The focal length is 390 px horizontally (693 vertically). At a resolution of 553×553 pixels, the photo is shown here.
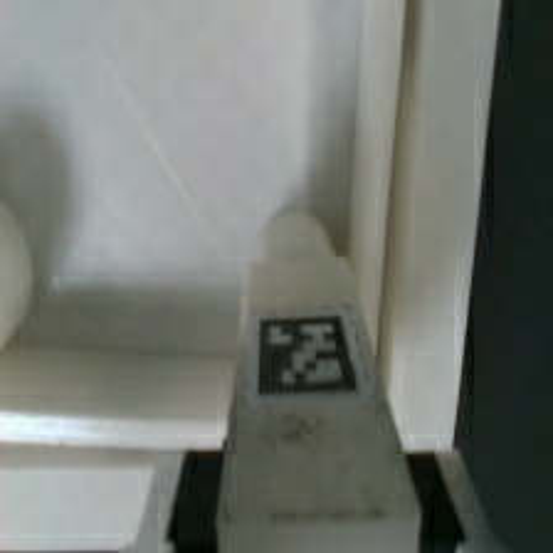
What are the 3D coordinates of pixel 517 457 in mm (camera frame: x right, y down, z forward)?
(99, 44, 164)

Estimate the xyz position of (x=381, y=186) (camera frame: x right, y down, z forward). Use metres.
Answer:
(0.029, -0.014, 0.113)

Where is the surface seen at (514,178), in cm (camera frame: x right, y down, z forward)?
(8.4, -1.9, 14.0)

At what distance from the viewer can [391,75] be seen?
4.19 inches

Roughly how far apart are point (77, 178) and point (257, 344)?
0.09m

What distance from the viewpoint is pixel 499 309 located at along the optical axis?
5.93 inches

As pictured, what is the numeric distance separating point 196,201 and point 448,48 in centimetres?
8.4

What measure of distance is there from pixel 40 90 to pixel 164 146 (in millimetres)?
41

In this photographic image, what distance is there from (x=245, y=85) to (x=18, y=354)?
101mm

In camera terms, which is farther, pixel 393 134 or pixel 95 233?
pixel 95 233

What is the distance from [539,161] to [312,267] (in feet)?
0.31

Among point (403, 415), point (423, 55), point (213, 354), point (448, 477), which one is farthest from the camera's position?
point (213, 354)

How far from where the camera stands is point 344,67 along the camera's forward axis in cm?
13.0

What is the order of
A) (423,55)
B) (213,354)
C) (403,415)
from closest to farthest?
(423,55) < (403,415) < (213,354)

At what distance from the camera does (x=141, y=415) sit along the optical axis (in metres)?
0.13

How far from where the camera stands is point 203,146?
0.14m

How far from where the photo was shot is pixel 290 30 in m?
0.13

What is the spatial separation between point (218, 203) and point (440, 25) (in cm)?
7.7

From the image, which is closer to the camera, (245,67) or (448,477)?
(448,477)

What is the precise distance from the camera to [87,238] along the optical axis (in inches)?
5.53

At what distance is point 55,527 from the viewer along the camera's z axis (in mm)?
135

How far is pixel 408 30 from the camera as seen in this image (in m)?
0.10

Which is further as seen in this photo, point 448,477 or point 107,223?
point 107,223
